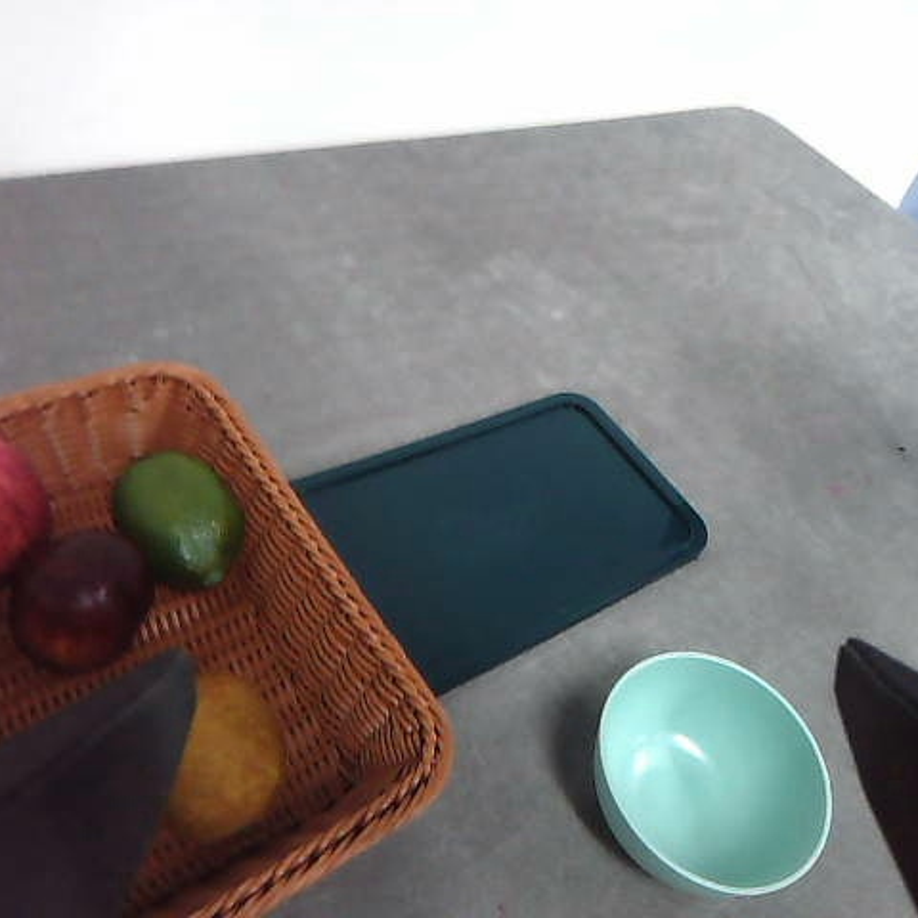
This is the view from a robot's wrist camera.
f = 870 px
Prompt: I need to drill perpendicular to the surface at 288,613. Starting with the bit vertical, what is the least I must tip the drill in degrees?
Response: ~67 deg

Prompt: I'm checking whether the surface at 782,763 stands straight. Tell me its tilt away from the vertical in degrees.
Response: ~30 deg

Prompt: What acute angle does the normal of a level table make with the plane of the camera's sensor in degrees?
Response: ~47 deg

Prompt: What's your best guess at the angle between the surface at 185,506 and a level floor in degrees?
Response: ~9 deg

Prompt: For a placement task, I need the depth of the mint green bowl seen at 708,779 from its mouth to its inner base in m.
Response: ~0.049 meters

